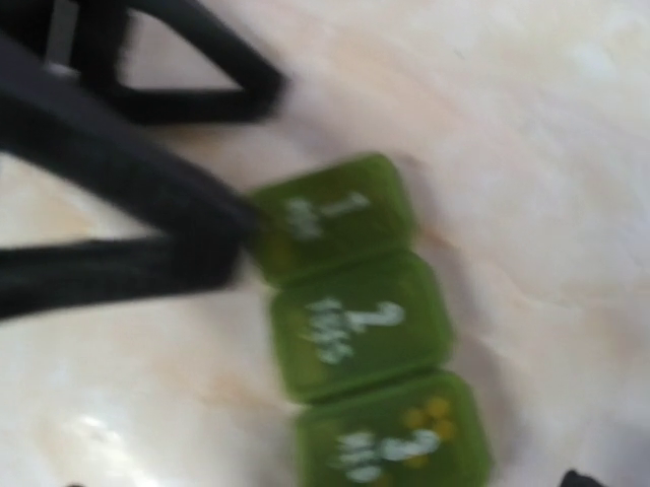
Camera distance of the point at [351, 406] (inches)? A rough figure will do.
About 4 in.

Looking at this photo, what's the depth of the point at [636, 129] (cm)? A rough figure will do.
Estimated at 15 cm.

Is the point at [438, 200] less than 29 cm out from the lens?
Yes.

